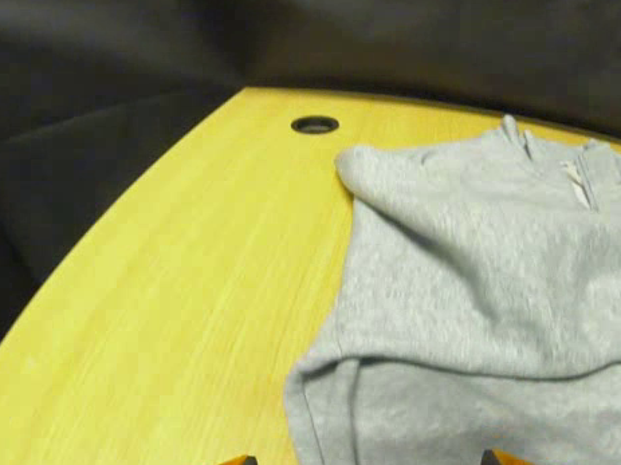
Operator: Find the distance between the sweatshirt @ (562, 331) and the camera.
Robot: Somewhere near 196 mm.
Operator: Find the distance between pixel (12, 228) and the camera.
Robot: Somewhere near 590 mm.
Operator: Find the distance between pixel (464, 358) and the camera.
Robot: Somewhere near 203 mm.
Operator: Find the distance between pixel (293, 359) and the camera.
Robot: Somewhere near 224 mm.
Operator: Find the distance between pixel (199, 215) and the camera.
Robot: Somewhere near 344 mm.
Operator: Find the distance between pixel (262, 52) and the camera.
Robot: Somewhere near 543 mm.
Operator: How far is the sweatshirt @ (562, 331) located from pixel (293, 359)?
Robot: The distance is about 150 mm.
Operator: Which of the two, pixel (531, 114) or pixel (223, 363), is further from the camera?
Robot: Pixel (531, 114) is more distant.
